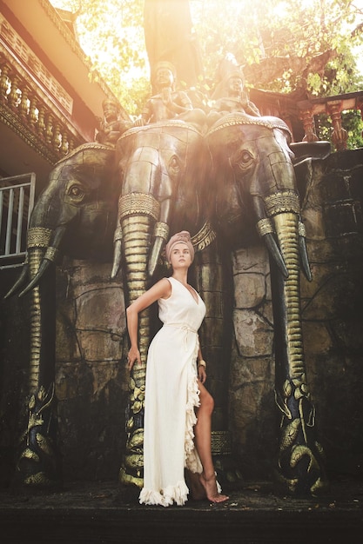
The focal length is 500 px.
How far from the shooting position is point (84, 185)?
14.4ft

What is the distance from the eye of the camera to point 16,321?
4.75 metres

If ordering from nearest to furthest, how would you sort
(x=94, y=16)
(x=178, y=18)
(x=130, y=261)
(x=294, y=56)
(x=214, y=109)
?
(x=130, y=261)
(x=214, y=109)
(x=178, y=18)
(x=94, y=16)
(x=294, y=56)

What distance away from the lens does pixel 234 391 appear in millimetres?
4121

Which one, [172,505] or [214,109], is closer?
[172,505]

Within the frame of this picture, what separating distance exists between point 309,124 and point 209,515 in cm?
552

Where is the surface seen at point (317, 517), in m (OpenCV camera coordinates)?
(0.73, 1.32, 2.68)

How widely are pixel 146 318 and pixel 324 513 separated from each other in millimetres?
1734

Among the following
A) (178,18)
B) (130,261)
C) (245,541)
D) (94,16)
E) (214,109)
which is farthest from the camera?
(94,16)

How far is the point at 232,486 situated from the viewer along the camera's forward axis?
348cm

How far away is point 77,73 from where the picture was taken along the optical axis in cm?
821

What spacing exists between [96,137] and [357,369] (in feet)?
10.6

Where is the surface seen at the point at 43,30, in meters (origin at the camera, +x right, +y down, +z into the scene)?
(-2.02, -3.54, 7.30)

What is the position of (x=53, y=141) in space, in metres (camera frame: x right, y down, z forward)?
(-1.79, -1.83, 6.95)

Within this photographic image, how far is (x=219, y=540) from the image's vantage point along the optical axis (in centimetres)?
271

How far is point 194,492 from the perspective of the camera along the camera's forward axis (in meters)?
3.12

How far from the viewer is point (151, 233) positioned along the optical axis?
3812 millimetres

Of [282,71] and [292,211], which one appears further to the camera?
[282,71]

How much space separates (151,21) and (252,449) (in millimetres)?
5099

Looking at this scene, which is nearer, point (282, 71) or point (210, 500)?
point (210, 500)

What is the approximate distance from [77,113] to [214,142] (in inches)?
204

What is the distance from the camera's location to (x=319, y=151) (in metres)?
4.56

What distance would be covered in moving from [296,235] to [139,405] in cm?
171
